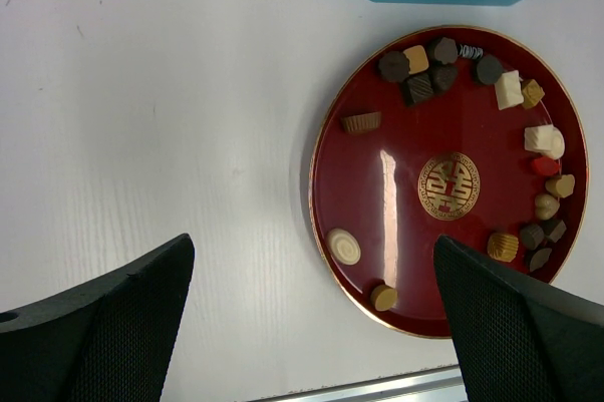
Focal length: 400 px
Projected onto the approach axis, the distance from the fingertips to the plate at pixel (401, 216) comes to 0.15 m.
